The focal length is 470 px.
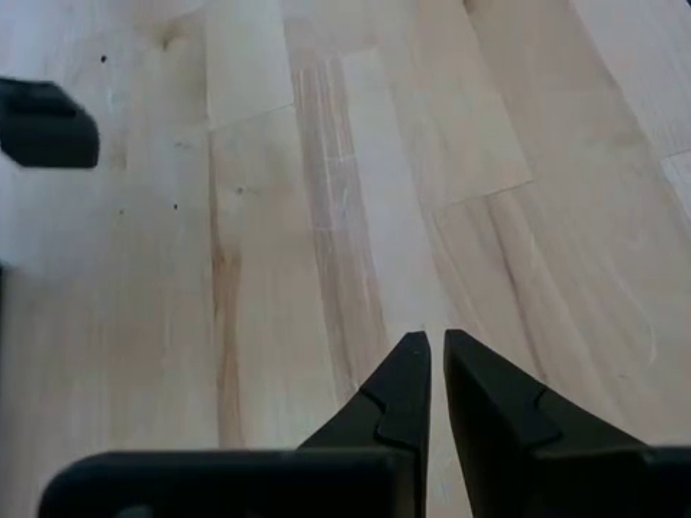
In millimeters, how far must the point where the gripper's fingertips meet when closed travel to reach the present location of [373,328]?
68

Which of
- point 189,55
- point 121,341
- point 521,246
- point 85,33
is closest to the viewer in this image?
point 521,246

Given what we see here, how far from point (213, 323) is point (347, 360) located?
0.060m

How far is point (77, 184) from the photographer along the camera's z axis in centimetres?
25.4

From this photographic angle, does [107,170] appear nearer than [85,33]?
Yes

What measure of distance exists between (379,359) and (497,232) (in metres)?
0.066

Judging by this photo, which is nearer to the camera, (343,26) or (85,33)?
(343,26)

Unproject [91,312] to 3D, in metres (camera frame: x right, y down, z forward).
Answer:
(-0.112, 0.024, 0.217)

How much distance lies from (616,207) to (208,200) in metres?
0.175

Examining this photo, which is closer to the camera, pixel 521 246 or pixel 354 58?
pixel 521 246

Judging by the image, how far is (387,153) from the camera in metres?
0.204

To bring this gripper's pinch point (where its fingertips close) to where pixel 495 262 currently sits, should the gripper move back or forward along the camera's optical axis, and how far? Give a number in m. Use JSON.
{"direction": "forward", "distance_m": 0.062}

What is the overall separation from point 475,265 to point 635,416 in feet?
0.236

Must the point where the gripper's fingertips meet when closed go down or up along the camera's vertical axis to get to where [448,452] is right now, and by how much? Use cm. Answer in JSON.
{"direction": "down", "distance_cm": 4.4}

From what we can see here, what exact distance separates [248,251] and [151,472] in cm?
17.2

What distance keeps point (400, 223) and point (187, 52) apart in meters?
0.172

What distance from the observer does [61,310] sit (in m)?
0.223

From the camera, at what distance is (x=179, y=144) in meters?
0.244

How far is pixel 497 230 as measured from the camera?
17.5 cm

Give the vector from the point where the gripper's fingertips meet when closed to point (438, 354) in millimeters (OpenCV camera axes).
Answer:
(13, 14, 56)

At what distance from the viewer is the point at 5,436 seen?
0.205m

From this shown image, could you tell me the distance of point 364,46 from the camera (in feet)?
0.767

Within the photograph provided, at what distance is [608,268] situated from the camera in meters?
0.157

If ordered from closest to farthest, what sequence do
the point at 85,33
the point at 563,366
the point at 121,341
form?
the point at 563,366
the point at 121,341
the point at 85,33

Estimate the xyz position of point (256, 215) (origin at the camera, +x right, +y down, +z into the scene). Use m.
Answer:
(-0.039, -0.019, 0.212)

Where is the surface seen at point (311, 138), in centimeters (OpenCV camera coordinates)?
(-1.5, -5.6, 22.0)

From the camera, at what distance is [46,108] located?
19.2 cm
